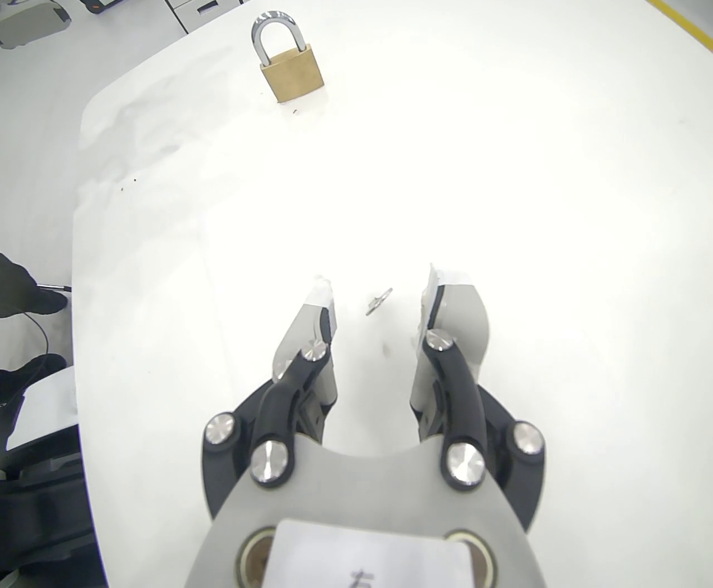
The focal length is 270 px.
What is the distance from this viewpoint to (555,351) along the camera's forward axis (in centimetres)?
13.6

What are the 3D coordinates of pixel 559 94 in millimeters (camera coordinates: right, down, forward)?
(150, -140, 183)

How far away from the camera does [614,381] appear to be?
4.97 inches

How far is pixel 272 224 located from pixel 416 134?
127 millimetres

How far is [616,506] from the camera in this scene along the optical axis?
4.37 inches

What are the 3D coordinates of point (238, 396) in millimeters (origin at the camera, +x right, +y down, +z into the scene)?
(-77, 73, 168)

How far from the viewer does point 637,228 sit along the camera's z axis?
145 mm

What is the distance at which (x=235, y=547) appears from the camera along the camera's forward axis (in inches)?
1.87

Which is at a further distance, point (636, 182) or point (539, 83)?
point (539, 83)

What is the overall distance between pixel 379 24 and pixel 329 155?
0.546 feet

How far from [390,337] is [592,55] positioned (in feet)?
0.902

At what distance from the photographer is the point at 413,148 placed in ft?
0.628

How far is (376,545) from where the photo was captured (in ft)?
0.145

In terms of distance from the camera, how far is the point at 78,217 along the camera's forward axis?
0.834 feet

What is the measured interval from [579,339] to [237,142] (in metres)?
0.292

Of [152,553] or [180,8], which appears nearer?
[152,553]

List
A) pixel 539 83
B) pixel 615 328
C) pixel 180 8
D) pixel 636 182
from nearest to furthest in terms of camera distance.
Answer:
1. pixel 615 328
2. pixel 636 182
3. pixel 539 83
4. pixel 180 8

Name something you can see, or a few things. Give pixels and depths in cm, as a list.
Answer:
- key [379,299]: 16.2 cm
- padlock [290,70]: 21.3 cm
